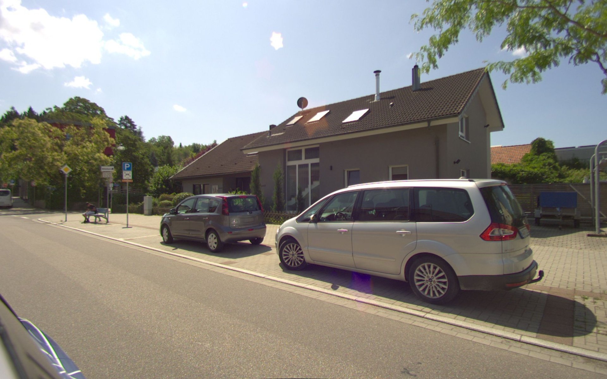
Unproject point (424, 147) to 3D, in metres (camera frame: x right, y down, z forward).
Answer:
(5.76, -1.82, 14.43)

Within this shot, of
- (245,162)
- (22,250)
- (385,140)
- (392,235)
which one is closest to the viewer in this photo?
(392,235)

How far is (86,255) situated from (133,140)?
26.1 metres

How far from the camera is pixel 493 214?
3.91 metres

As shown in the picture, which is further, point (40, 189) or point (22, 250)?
point (40, 189)

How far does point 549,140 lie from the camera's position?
1421 inches

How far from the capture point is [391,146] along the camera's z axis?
1547 cm

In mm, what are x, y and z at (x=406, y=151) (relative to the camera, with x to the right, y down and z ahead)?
(5089, -1700, 14970)

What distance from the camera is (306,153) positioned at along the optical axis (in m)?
19.9

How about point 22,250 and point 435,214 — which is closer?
point 435,214

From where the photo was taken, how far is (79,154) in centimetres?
3311

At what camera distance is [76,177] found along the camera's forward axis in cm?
3533

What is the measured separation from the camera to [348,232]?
521 cm

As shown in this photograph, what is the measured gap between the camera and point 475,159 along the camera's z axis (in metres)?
18.0

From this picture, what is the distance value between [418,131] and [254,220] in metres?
9.66

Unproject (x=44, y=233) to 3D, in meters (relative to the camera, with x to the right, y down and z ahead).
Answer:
(-11.14, 1.94, 13.82)

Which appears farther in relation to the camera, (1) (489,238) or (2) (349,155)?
(2) (349,155)

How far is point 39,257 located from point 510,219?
10.1 m

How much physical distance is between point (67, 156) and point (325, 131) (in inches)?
1256

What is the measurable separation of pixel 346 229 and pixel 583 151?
4490cm

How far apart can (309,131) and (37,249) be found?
555 inches

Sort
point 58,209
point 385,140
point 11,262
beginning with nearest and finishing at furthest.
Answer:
1. point 11,262
2. point 385,140
3. point 58,209

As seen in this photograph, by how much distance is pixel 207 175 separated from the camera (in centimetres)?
2526
